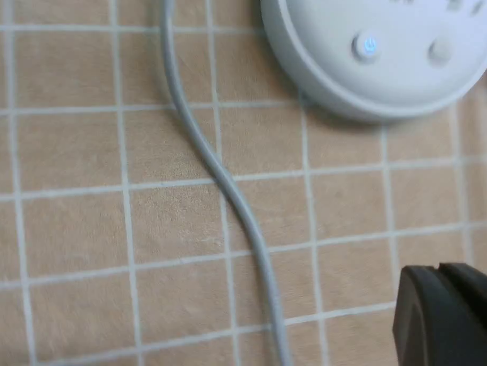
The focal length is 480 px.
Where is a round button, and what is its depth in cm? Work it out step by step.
Pixel: (365, 42)
Endpoints: (366, 33), (366, 62)
Size in pixels = 62 − 33 = 29 px
True size ≈ 1.6 cm
Distance = focal length × true size / size in pixels = 480 × 1.6 / 29 = 26.5 cm
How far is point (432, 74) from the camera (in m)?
0.27
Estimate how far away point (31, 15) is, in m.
0.24
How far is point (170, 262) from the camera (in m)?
0.25
